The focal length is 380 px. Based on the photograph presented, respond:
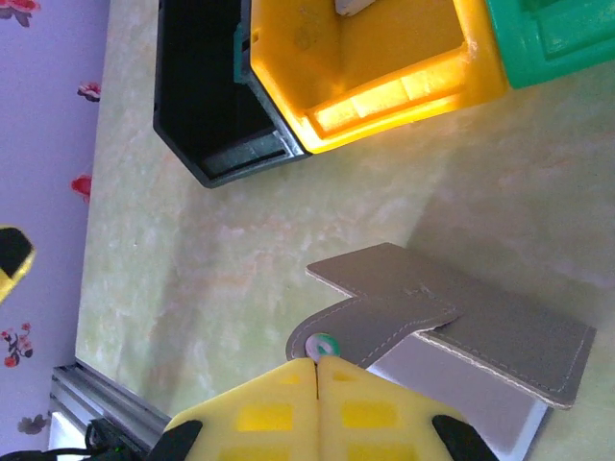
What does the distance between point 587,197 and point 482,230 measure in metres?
0.05

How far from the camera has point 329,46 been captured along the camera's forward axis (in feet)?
0.84

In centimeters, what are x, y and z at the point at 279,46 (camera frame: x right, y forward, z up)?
(-1.8, 22.1, 11.0)

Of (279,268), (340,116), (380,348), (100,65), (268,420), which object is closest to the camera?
(268,420)

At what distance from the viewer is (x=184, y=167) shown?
1.345ft

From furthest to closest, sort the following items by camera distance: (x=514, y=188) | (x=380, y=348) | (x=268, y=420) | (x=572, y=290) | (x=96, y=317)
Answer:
(x=96, y=317) > (x=514, y=188) > (x=572, y=290) > (x=380, y=348) > (x=268, y=420)

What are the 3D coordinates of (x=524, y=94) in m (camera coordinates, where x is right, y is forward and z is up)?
(0.110, 0.191, 0.071)

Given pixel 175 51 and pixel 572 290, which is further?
pixel 175 51

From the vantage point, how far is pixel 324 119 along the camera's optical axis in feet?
0.74

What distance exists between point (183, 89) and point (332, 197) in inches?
6.19

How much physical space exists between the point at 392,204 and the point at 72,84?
0.68 m

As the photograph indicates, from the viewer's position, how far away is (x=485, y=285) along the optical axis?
194mm

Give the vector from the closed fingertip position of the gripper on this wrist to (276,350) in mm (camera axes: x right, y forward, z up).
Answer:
(-28, 199, -56)

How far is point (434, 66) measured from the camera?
177 mm

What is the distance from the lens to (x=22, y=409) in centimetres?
60.3

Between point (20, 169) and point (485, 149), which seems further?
point (20, 169)

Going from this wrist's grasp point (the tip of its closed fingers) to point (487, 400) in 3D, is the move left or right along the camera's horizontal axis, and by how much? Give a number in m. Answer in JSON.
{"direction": "right", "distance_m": 0.084}

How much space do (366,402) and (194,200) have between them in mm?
352

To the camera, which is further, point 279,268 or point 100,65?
point 100,65

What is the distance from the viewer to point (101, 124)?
1.965 feet

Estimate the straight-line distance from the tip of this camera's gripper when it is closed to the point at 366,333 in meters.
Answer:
0.02

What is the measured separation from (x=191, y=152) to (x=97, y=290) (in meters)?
0.35

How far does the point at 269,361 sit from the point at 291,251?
90 mm

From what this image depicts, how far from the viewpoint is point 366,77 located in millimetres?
250

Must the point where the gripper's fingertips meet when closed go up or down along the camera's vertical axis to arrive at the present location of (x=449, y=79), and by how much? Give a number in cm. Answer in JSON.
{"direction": "up", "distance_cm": 10.9}

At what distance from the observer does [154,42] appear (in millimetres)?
495

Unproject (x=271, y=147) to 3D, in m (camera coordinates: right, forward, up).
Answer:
(-0.027, 0.261, 0.058)
